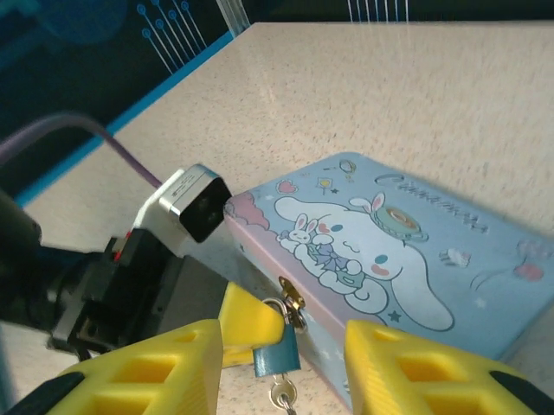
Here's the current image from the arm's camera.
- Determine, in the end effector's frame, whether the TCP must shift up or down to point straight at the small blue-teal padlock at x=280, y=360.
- It's down.
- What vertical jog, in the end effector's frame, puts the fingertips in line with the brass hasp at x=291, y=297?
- It's 2 inches down in the gripper's frame.
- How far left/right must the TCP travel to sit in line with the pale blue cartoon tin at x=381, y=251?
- I'd say 2 inches to the right.
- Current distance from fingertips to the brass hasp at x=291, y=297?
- roughly 4 inches
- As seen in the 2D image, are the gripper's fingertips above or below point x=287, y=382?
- The gripper's fingertips appear above point x=287, y=382 in the 2D image.
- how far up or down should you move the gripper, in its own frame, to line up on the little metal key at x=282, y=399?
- Go 4 inches down.
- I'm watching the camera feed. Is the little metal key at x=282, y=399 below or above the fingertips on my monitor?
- In the picture, the little metal key at x=282, y=399 is below the fingertips.
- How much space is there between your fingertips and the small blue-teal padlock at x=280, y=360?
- It measures 4 inches.
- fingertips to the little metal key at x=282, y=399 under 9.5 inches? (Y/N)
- Y
